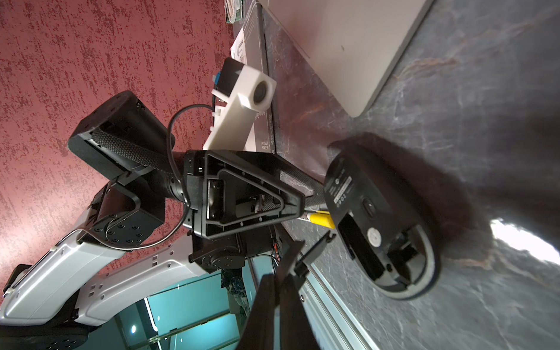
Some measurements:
Say the depth of the spot at [57, 110]. Around 46.1 centimetres.
In terms of depth, which comes first from the camera: the spot at [285, 319] or the spot at [311, 242]? I'd say the spot at [285, 319].
Of the spot at [378, 234] and the spot at [170, 24], which is a longer way from the camera? The spot at [170, 24] is the farther one.
What distance is the spot at [204, 128] from the camera at? 60.3 centimetres, roughly.
Kindly provide the distance between the spot at [285, 319] and the spot at [170, 24]. About 66.1 centimetres.
From where this photo was taken, how far away is the spot at [338, 119]? Roughly 18.4 centimetres.
Judging from the image, how far is the spot at [204, 128] from the spot at [378, 234]? Somewhere around 58.7 centimetres.
How far is the spot at [311, 242] away from the spot at [338, 119]? I get 15.8 centimetres.
